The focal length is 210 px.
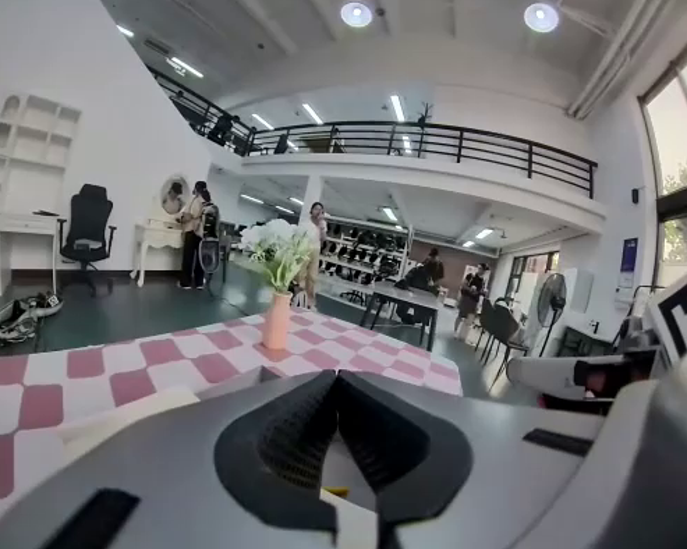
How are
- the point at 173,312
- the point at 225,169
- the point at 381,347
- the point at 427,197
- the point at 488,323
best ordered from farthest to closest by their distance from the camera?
the point at 225,169 > the point at 427,197 > the point at 488,323 > the point at 173,312 > the point at 381,347

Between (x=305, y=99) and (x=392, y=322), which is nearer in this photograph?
(x=392, y=322)

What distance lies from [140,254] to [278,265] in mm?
3081

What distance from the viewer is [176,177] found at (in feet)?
8.058

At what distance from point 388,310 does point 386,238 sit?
53.89 inches

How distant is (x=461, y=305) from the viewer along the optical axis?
3.946 m

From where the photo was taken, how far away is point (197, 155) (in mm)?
2642

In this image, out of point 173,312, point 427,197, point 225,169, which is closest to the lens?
point 173,312

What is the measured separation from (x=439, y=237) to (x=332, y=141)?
436.1 cm

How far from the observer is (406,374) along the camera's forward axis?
47.8cm

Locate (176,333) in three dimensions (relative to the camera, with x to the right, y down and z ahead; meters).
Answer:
(-0.372, 0.136, 0.387)

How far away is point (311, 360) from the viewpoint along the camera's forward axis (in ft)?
1.499

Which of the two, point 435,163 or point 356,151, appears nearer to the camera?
point 435,163

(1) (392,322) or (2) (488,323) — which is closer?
(2) (488,323)

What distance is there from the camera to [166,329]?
4.861ft

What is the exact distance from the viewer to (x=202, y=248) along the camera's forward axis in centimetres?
259.8

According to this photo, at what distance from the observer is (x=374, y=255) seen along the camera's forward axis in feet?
13.740

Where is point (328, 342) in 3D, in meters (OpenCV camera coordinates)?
(-0.041, 0.187, 0.568)

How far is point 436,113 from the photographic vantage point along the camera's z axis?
3.402 metres

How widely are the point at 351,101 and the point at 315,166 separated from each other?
2.820m

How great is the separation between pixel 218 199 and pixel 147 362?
6.149 meters

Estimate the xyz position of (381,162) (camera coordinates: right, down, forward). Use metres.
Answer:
(0.687, -2.003, 3.471)

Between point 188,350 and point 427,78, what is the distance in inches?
228.47
